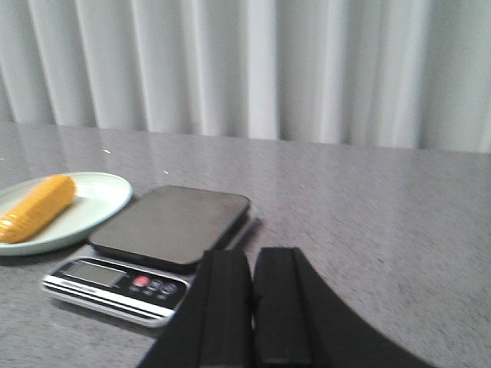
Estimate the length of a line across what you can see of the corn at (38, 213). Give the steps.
True size ≈ 4.4 cm
Endpoints: (24, 197), (48, 224)
Size in the image = √((48 - 24)² + (224 - 197)²) = 36 px
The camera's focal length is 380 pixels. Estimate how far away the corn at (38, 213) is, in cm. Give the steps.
Depth = focal length × true size / size in the image = 380 × 4.4 / 36 = 46.4 cm
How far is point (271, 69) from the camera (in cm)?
71.4
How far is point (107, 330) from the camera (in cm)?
32.9
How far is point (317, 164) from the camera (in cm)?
62.6
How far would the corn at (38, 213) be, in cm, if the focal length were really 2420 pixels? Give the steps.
Depth = focal length × true size / size in the image = 2420 × 4.4 / 36 = 295.8 cm
